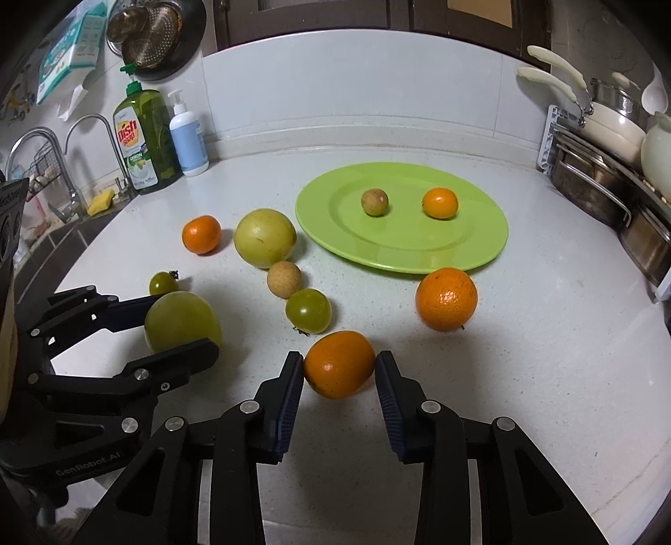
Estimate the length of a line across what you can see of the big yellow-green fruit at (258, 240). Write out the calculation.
Actual span ~ 4.9 cm
Endpoints: (236, 251), (292, 224)
Apparent span = sqrt((292 - 236)**2 + (251 - 224)**2) = 62 px
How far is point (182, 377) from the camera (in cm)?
10.1
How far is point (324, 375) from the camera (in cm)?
10.8
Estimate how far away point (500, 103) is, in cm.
34.4
